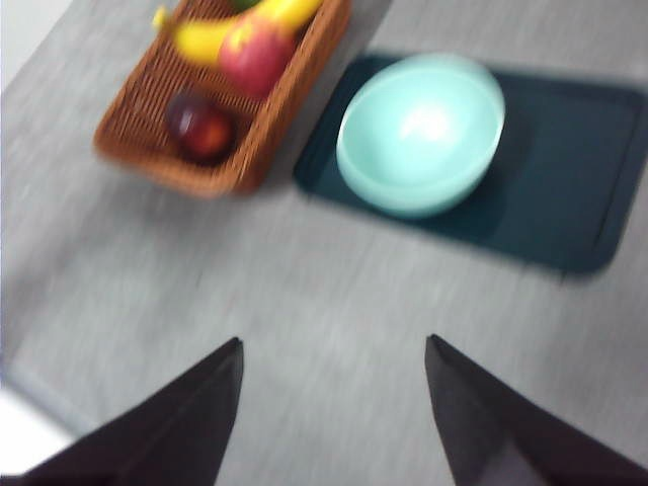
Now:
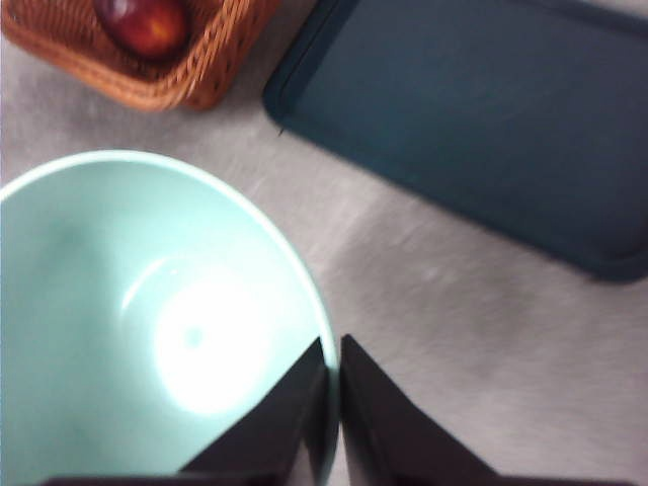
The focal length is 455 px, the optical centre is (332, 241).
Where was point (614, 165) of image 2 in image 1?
[564, 198]
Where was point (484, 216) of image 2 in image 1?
[470, 246]
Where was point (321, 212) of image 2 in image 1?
[344, 259]
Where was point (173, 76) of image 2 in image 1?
[228, 169]
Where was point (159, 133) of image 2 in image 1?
[214, 215]
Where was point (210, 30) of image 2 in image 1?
[251, 133]
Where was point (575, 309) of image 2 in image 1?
[551, 309]
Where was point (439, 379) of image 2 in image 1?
hidden
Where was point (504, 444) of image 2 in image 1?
hidden
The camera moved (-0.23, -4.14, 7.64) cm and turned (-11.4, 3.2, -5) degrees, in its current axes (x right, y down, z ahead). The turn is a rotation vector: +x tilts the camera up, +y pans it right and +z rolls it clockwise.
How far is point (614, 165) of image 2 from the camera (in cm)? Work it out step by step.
In image 1: (564, 198)
Lens distortion: small
With the camera's turn undone = (564, 198) rotated by (11.4, -3.2, 5) degrees = (547, 126)
Disparity in x = 547 − 614 = -67 px
Pixels from centre = 547 − 332 = 215 px
Depth = (focal length × move right − pixels from centre × move ahead) / disparity = (455 × (-0.23) − 215 × 7.64) / (-67) = (-104.65 − 1642.6) / (-67) = -1747.25 / (-67) = 26.1 cm
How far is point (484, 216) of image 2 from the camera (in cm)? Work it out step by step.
In image 1: (470, 246)
Lens distortion: small
With the camera's turn undone = (470, 246) rotated by (11.4, -3.2, 5) degrees = (448, 166)
Disparity in y = 166 − 216 = -50 px
Pixels from centre = 166 − 241 = -75 px
Depth = (focal length × move down − pixels from centre × move ahead) / disparity = (455 × (-4.14) − (-75) × 7.64) / (-50) = (-1883.7 − (-573)) / (-50) = -1310.7 / (-50) = 26.2 cm
